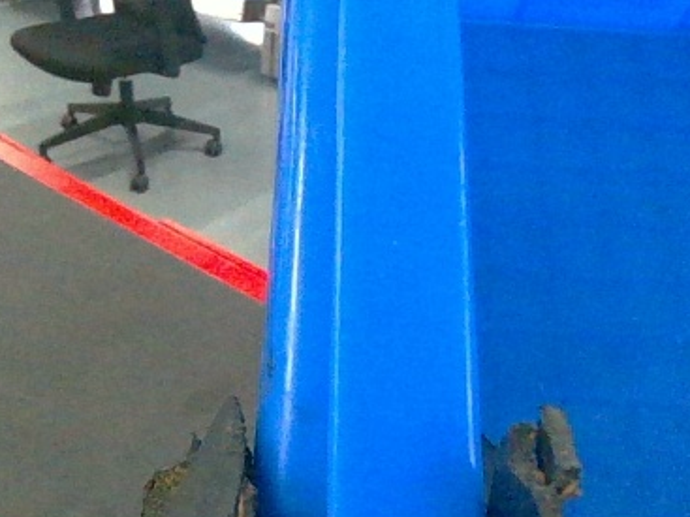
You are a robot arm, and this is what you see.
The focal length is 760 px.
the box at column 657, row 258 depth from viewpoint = 265 mm.
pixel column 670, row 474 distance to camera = 237 mm.
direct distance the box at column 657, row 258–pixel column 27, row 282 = 470 mm.
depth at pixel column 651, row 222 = 270 mm.
